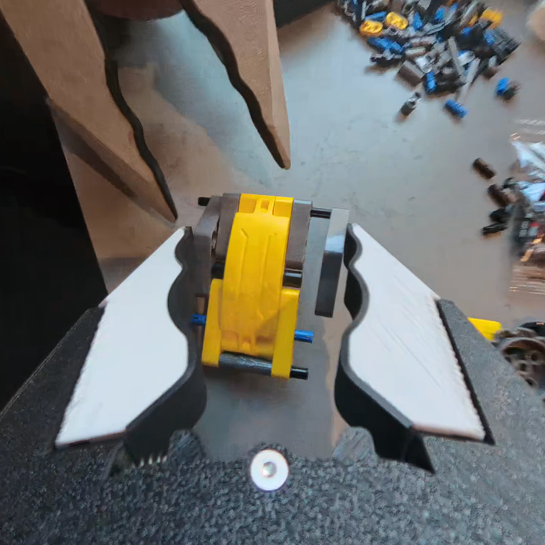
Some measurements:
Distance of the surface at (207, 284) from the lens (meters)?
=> 0.145 meters
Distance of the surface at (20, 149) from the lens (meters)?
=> 0.276 meters
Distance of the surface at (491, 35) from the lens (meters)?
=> 0.247 meters
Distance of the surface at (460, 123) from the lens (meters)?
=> 0.226 meters
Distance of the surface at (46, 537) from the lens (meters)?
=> 0.046 meters
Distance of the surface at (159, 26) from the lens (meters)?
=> 0.190 meters
